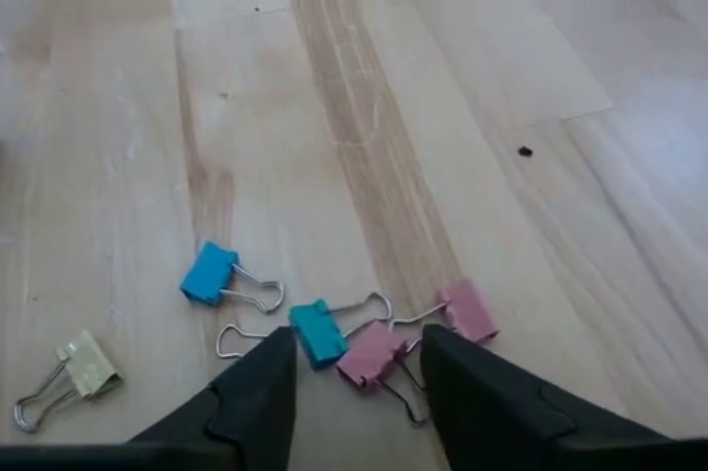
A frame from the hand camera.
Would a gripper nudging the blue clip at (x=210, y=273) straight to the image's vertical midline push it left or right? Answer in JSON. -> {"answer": "right"}
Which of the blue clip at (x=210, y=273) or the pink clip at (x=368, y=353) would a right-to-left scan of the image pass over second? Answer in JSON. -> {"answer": "the blue clip"}
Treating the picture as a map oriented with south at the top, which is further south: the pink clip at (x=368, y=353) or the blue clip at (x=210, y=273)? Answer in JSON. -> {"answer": "the blue clip"}
